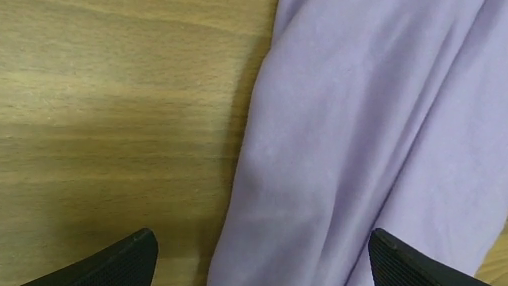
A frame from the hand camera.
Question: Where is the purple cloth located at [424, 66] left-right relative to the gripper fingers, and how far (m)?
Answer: It comes to 0.078 m to the right.

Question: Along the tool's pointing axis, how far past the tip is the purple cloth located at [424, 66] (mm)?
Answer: Close to 85 mm.

